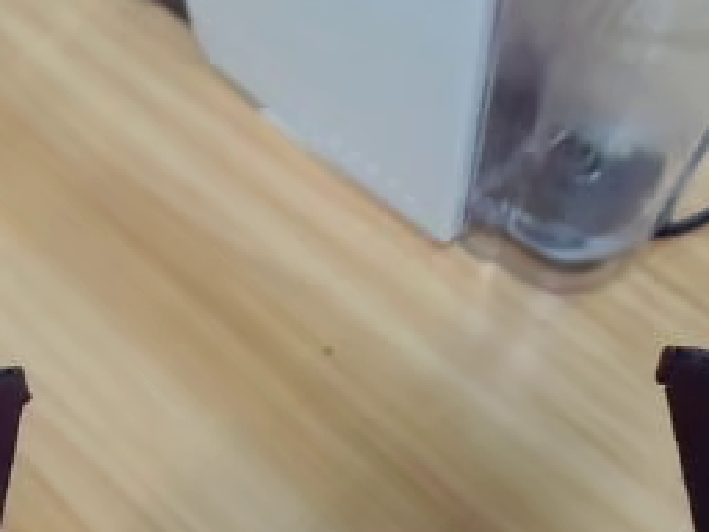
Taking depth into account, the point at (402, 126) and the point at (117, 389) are 16.3 centimetres apart.
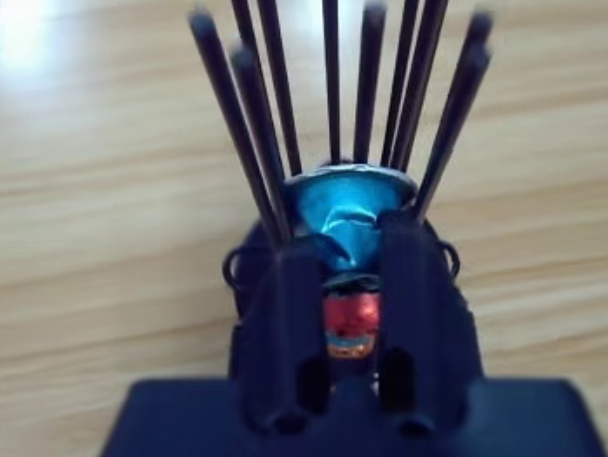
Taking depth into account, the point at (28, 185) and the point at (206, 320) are 12.7 centimetres apart.
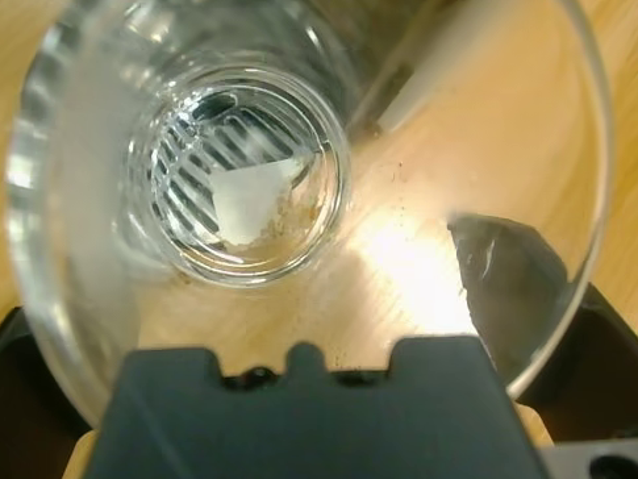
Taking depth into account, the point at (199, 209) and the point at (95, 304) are 5.3 centimetres apart.
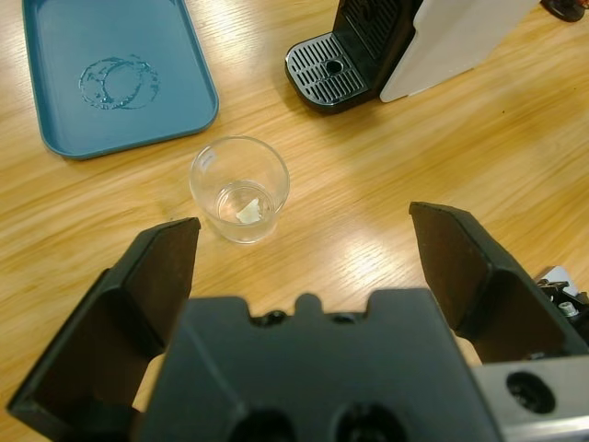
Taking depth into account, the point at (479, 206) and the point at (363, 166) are 15.1 centimetres apart.
